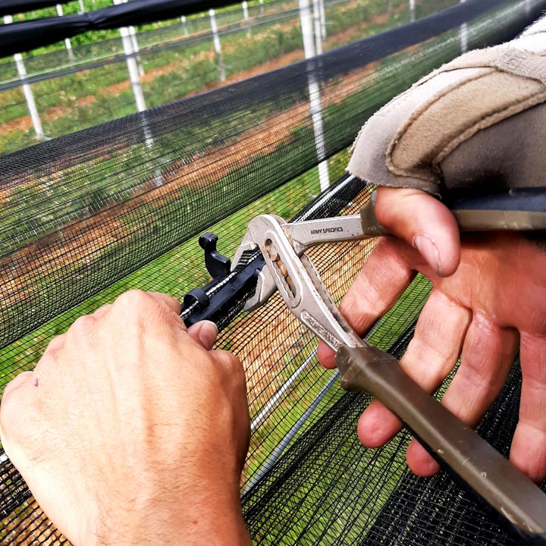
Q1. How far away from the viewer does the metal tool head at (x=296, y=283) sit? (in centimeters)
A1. About 44.6 centimeters.

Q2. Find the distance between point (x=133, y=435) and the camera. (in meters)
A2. About 0.356 meters.

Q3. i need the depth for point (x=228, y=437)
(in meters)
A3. About 0.372 meters.

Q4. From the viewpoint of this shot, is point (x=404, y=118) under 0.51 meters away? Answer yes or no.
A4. Yes.

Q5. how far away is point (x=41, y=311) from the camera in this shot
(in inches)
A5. About 22.6 inches.

